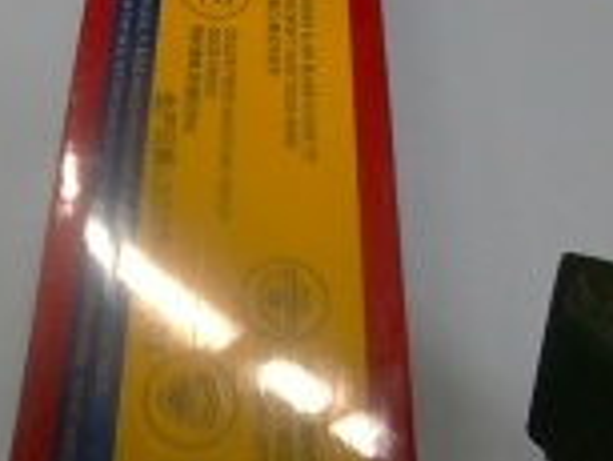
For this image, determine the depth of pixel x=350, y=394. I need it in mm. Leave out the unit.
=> 114
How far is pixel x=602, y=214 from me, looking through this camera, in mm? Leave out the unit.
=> 215
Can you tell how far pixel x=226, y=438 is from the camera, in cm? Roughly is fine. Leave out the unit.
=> 11
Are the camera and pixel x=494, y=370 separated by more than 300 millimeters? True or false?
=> false
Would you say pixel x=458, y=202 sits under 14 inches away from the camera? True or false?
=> true
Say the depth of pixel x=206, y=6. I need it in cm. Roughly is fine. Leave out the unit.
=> 14
